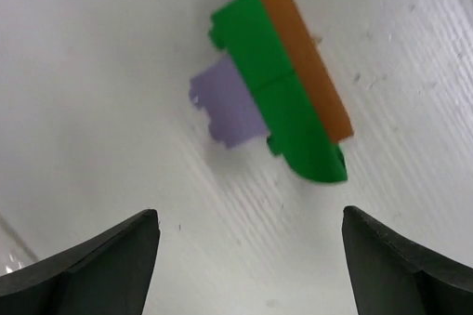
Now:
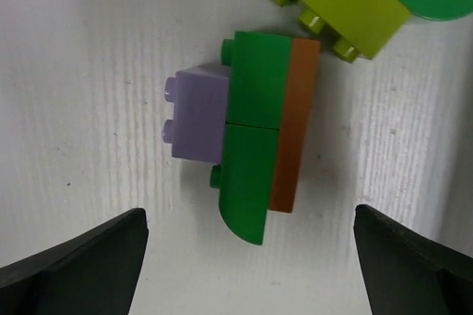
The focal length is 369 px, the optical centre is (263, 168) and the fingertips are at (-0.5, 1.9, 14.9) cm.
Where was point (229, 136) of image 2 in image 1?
[261, 104]
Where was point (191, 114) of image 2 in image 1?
[220, 106]
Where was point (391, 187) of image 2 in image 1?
[447, 59]
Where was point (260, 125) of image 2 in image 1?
[279, 77]
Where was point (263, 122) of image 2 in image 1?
[279, 72]
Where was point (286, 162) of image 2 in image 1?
[320, 93]
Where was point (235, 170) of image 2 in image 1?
[283, 131]
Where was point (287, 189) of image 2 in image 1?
[337, 115]
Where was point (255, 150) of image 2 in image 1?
[288, 101]
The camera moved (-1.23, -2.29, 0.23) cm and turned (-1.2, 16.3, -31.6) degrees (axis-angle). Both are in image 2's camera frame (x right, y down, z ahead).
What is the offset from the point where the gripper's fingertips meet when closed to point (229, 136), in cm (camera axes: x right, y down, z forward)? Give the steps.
In image 1: (261, 104)
Lens distortion: small
With the camera's turn undone = (261, 104) rotated by (1.2, -16.3, 31.6) degrees = (196, 74)
Shift in y = 74 - 136 = -62 px
Pixels from centre = 74 - 168 = -94 px
Depth = (focal length · move down - pixels from centre · move ahead) / shift = (369 · (-2.29) - (-94) · 0.23) / (-62) = (-845.01 - (-21.62)) / (-62) = -823.39 / (-62) = 13.3 cm
Right of the camera = (x - centre x) · depth / focal length = (229 - 263) · 13.3 / 369 = -1.2 cm
Down from the camera = (y - centre y) · depth / focal length = (136 - 168) · 13.3 / 369 = -1.2 cm
From the fingertips = (right, down, depth) - fingertips = (-1.2, -1.2, 13.3) - (-0.5, 1.9, 14.9) = (-0.7, -3.1, -1.6) cm
Is that point where the fingertips would close? no
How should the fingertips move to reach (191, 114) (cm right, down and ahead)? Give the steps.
In image 1: (220, 106)
Lens distortion: small
With the camera's turn undone = (220, 106) rotated by (1.2, -16.3, 31.6) degrees = (157, 51)
Shift in y = 51 - 114 = -63 px
Pixels from centre = 51 - 168 = -117 px
Depth = (focal length · move down - pixels from centre · move ahead) / shift = (369 · (-2.29) - (-117) · 0.23) / (-63) = (-845.01 - (-26.91)) / (-63) = -818.1 / (-63) = 13.0 cm
Right of the camera = (x - centre x) · depth / focal length = (191 - 263) · 13.0 / 369 = -2.5 cm
Down from the camera = (y - centre y) · depth / focal length = (114 - 168) · 13.0 / 369 = -1.9 cm
From the fingertips = (right, down, depth) - fingertips = (-2.5, -1.9, 13.0) - (-0.5, 1.9, 14.9) = (-2.0, -3.8, -1.9) cm
Is that point where the fingertips would close? no
